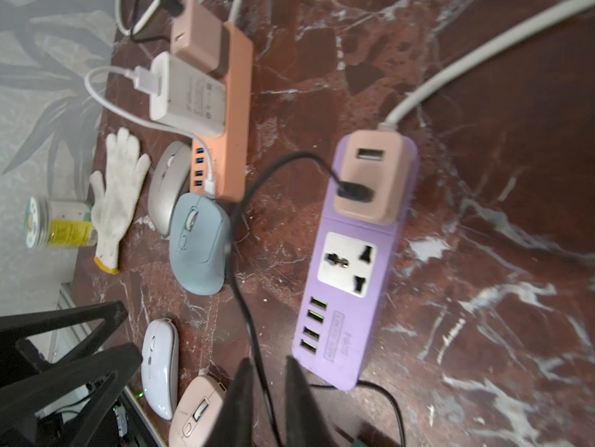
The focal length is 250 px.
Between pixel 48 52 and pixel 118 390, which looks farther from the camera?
pixel 48 52

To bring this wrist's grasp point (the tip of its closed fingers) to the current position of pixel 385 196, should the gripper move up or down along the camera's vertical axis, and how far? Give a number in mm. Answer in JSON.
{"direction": "up", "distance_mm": 63}

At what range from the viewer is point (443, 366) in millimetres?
175

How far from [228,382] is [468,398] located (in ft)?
0.682

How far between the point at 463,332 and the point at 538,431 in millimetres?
54

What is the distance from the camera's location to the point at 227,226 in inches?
9.03

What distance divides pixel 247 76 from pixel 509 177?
226mm

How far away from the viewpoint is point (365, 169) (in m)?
0.127

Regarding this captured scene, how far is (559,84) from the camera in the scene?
0.157m

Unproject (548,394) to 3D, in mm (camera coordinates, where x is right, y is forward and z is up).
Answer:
(135, 154, -86)

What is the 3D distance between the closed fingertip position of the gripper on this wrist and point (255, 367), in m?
0.166

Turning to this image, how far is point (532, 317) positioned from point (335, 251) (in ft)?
0.365

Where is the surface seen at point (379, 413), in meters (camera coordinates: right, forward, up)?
(0.058, 0.191, -0.129)

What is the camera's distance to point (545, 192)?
15.7 cm

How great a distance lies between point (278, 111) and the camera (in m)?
0.241

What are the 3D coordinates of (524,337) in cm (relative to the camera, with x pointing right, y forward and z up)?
(12.7, 15.9, -6.0)

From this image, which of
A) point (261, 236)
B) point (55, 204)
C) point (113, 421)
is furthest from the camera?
point (55, 204)

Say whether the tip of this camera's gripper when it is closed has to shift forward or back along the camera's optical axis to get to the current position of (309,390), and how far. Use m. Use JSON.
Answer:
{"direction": "back", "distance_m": 0.017}

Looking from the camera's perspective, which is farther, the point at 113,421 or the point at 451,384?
the point at 113,421

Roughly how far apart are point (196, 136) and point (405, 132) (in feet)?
0.618

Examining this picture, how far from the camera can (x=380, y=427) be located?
0.626 ft

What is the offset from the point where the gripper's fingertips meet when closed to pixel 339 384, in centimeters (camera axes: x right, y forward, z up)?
(3.9, 7.9, -5.0)

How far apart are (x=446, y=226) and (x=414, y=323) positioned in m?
0.065

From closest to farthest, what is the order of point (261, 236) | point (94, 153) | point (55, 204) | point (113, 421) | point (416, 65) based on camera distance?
point (416, 65)
point (261, 236)
point (113, 421)
point (55, 204)
point (94, 153)

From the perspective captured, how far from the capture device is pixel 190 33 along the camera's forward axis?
0.193 metres

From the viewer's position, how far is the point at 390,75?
0.643 feet

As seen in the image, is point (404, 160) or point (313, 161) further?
point (313, 161)
